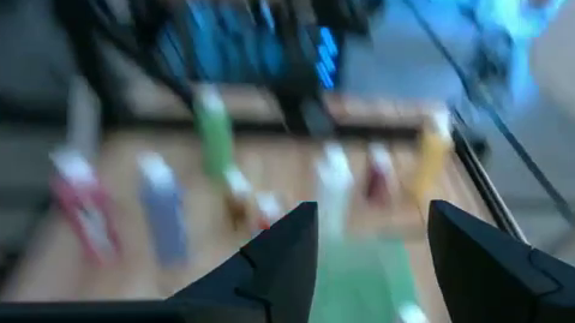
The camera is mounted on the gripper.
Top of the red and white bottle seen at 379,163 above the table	93 mm.
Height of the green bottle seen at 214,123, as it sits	149 mm.
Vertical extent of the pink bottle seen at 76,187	165 mm.
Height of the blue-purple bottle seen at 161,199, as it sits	164 mm.
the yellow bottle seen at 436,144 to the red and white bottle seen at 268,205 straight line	299 mm.
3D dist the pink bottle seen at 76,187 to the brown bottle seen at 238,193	196 mm.
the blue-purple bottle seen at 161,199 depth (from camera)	467 mm.
